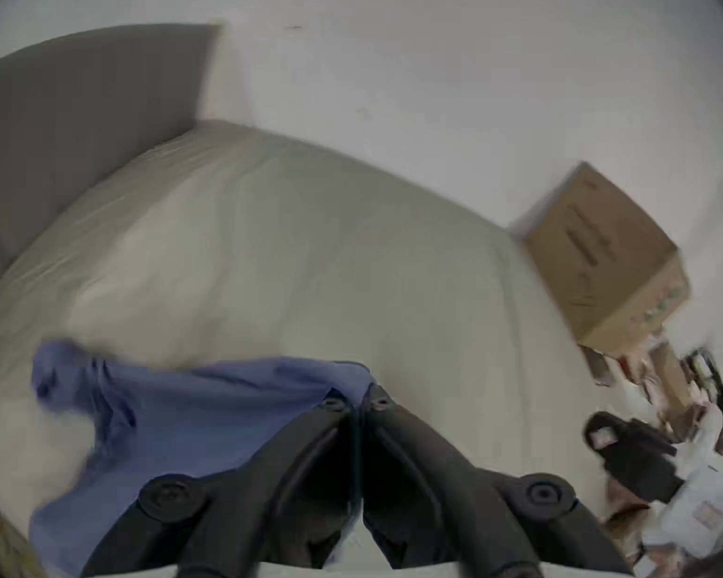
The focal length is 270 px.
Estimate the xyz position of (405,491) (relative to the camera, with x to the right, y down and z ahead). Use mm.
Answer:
(13, 60, 64)

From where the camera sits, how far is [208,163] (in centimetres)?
57.0

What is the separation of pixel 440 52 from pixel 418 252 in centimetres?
66.6

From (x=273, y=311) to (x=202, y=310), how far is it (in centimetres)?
10.7

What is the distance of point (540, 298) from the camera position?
2.803 ft

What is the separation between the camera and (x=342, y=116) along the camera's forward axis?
2.541 feet

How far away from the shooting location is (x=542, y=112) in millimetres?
694

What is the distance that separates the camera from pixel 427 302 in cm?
55.0

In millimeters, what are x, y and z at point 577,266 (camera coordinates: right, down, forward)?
(794, -73, 770)

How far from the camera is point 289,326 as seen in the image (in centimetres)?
38.1

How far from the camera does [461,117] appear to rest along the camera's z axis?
2.480 feet

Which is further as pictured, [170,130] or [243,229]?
[170,130]

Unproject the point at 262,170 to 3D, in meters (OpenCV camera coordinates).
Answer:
(-0.266, -0.316, 0.638)

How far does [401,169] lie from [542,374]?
815mm

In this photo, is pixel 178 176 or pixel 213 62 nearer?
pixel 178 176

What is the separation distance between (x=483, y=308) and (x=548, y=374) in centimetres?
26.7

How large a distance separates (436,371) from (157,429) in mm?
416

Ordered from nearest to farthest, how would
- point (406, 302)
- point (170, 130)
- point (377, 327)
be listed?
point (377, 327), point (406, 302), point (170, 130)

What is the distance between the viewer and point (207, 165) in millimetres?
563

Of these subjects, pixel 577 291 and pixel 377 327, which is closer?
pixel 377 327

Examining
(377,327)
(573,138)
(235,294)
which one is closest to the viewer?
(235,294)

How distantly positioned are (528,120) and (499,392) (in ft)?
3.06

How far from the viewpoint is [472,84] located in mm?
664
